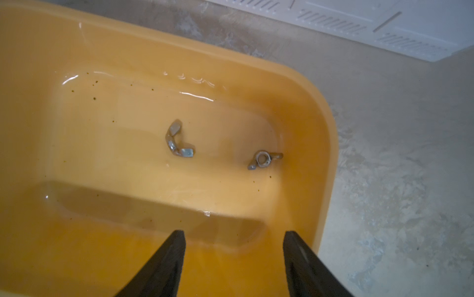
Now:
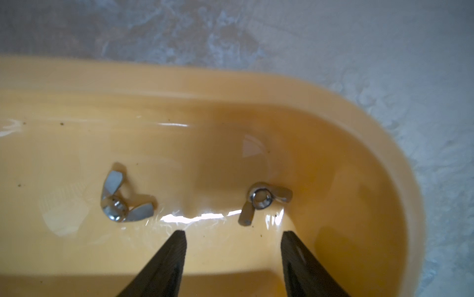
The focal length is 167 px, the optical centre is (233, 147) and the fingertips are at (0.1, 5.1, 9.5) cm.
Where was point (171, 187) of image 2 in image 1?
[206, 142]
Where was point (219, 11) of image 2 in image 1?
[254, 49]
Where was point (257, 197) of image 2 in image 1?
[260, 160]
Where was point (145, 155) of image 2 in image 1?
[195, 118]
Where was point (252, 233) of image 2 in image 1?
[253, 187]
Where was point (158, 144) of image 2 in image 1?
[205, 113]
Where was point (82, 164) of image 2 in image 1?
[158, 117]
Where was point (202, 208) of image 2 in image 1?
[223, 160]
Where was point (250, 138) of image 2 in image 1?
[262, 119]
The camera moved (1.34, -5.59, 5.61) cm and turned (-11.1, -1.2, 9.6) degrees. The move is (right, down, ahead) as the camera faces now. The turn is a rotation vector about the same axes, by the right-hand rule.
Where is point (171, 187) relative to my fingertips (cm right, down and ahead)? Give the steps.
Same point in image 1: (206, 142)
Lens distortion: small
With the camera's turn undone = (206, 142) rotated by (11.1, 1.2, -9.6) degrees = (206, 114)
Shift in y = 114 - 187 = -73 px
Pixels from centre = 114 - 147 = -33 px
Depth = (focal length × move down - pixels from centre × move ahead) / shift = (167 × (-5.59) - (-33) × 5.61) / (-73) = (-933.53 - (-185.13)) / (-73) = -748.4 / (-73) = 10.3 cm
Right of the camera ≈ -3.8 cm
Down from the camera ≈ 2.3 cm
From the fingertips = (right, down, depth) - fingertips = (-3.8, 2.3, 10.3) - (0.1, 5.1, 9.5) = (-3.9, -2.8, 0.8) cm
Between the fingers? no
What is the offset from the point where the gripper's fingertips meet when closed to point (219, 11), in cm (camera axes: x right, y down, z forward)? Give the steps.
Same point in image 1: (254, 49)
Lens distortion: small
With the camera's turn undone = (254, 49) rotated by (11.1, 1.2, -9.6) degrees = (239, -4)
Shift in x = 239 - 219 = 20 px
Pixels from centre = 239 - 233 = 6 px
Depth = (focal length × move right - pixels from centre × move ahead) / shift = (167 × 1.34 - 6 × 5.61) / 20 = (223.78 - 33.66) / 20 = 190.12 / 20 = 9.5 cm
Right of the camera ≈ -0.8 cm
Down from the camera ≈ -7.2 cm
From the fingertips = (right, down, depth) - fingertips = (-0.8, -7.2, 9.5) - (0.1, 5.1, 9.5) = (-0.9, -12.3, 0.0) cm
Between the fingers? no
